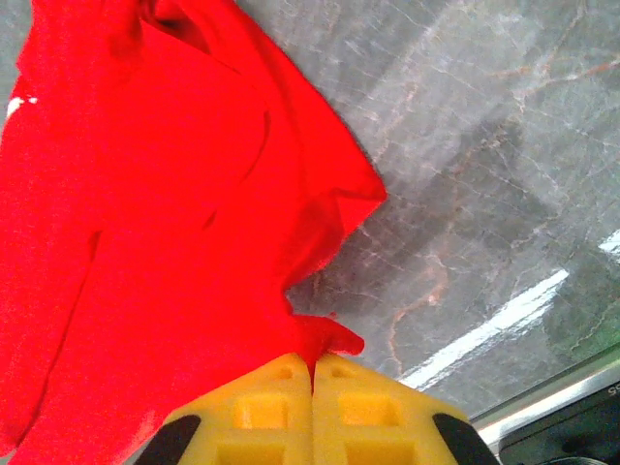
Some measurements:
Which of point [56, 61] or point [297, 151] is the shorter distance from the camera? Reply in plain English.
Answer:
Depth-wise, of point [56, 61] and point [297, 151], the nearer is point [297, 151].
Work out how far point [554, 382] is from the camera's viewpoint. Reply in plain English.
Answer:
The image puts point [554, 382] at a depth of 22.1cm.
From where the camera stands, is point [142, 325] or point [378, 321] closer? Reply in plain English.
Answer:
Of point [142, 325] and point [378, 321], the camera is closer to point [378, 321].
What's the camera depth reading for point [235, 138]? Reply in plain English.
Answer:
Point [235, 138] appears at a camera distance of 26.1cm.
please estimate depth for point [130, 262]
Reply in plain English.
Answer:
The camera's distance to point [130, 262] comes out to 33.0cm.
